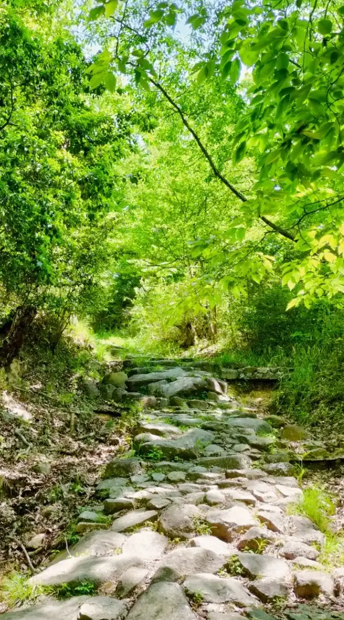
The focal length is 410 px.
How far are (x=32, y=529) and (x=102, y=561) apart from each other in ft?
3.55

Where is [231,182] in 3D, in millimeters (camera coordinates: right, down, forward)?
(1349, -2896, 9461)

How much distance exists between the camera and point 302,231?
3085 millimetres

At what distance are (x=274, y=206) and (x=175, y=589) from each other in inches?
89.8

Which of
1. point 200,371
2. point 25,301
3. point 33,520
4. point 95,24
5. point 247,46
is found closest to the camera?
point 247,46

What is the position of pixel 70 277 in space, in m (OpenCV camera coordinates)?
(-1.72, -0.54, 6.87)

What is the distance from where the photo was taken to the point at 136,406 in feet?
21.5

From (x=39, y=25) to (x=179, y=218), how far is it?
475 cm

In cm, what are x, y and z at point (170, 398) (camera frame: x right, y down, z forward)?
(-3, 159, 720)

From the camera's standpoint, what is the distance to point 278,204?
8.56ft

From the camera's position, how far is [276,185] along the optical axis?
298 cm

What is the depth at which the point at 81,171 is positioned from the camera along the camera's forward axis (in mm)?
5548

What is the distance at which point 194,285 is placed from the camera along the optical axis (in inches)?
120

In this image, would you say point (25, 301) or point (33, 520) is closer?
point (33, 520)

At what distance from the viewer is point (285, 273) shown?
10.5 feet

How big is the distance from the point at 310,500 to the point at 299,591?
1222 mm

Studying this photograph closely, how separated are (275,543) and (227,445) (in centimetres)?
224

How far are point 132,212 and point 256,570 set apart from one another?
10.0 metres

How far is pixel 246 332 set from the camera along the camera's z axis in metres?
10.0

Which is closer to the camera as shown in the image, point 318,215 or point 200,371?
point 318,215

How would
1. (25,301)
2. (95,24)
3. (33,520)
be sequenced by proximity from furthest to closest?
(95,24), (25,301), (33,520)

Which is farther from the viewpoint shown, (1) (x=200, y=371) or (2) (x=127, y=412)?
(1) (x=200, y=371)

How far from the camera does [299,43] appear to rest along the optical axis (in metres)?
1.99
